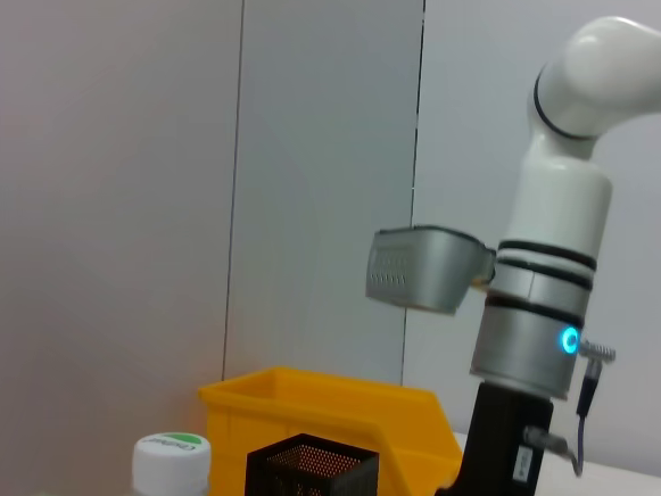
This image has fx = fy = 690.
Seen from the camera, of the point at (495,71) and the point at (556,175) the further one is the point at (495,71).
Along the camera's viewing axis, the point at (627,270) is 91.8 cm out.
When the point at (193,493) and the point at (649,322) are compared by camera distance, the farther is the point at (649,322).
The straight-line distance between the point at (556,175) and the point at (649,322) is 54.8 cm.
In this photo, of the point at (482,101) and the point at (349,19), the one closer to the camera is the point at (349,19).
